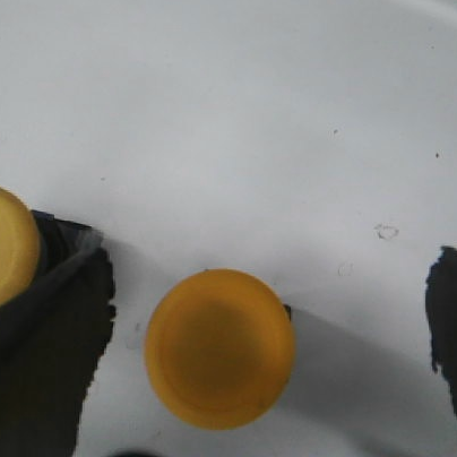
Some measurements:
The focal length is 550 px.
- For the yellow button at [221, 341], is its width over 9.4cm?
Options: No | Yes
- No
